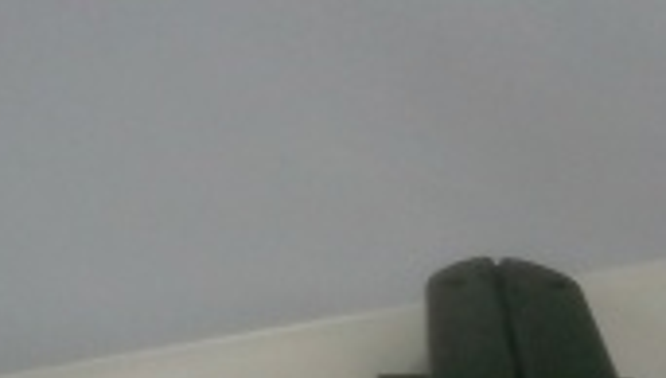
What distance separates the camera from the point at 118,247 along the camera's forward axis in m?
0.155

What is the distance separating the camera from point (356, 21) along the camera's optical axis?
0.178 metres

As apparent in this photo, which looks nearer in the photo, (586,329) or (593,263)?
(586,329)

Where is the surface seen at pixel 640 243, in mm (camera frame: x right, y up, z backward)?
(58, -10, -155)

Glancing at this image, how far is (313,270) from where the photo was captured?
0.153m

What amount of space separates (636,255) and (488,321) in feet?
0.251

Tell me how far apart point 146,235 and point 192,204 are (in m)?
0.010

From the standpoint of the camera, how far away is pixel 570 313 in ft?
0.290

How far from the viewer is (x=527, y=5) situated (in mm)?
180

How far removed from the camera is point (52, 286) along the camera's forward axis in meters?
0.152

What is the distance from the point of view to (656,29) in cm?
17.7

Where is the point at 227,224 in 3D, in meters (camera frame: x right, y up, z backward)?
(-0.019, -0.007, -0.157)

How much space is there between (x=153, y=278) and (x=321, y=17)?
0.210ft

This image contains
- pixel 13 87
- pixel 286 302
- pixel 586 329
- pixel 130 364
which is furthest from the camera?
pixel 13 87

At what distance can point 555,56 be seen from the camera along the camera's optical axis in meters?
0.174

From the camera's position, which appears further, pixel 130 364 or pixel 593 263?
pixel 593 263

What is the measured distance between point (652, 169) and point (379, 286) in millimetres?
59

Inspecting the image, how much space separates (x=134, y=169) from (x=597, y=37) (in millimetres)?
97

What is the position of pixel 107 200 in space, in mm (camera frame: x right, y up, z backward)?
(-40, -3, -159)

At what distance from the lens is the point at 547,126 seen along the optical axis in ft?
0.546

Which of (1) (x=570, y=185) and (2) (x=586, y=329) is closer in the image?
(2) (x=586, y=329)

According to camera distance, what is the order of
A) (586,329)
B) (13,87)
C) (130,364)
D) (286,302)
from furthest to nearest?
(13,87)
(286,302)
(130,364)
(586,329)

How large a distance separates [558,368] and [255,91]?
4.11 inches
